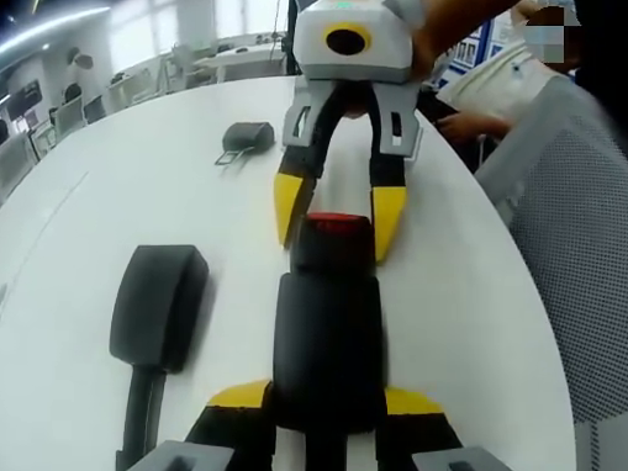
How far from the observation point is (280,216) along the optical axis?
184 mm

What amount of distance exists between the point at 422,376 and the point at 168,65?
3.660 m

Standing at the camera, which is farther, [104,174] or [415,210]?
[104,174]

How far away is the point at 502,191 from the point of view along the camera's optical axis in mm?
249

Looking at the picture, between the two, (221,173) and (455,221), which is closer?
(455,221)

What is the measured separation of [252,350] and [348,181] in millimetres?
173

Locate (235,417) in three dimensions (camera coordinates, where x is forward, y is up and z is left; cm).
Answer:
(7.1, -6.1, 2.8)

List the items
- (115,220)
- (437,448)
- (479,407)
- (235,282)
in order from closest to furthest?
(437,448), (479,407), (235,282), (115,220)

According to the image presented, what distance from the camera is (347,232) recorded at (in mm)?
156

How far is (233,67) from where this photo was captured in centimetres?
172.0

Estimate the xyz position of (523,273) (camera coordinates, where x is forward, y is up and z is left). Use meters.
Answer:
(0.169, -0.026, -0.177)

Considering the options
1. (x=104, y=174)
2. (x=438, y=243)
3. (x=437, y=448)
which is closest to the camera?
(x=437, y=448)

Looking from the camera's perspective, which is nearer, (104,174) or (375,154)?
(375,154)

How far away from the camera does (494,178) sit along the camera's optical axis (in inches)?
10.09

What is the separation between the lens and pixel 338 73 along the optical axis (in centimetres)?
16.9

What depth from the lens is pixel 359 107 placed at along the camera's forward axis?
0.210 m

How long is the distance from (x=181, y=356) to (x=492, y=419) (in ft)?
0.597

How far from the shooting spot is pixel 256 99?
457 millimetres

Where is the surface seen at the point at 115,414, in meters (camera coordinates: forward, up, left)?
(0.093, -0.099, 0.119)

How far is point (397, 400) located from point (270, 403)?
0.051m

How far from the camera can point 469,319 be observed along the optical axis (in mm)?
142

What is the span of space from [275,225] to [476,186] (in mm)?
225

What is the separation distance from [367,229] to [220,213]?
12.4cm
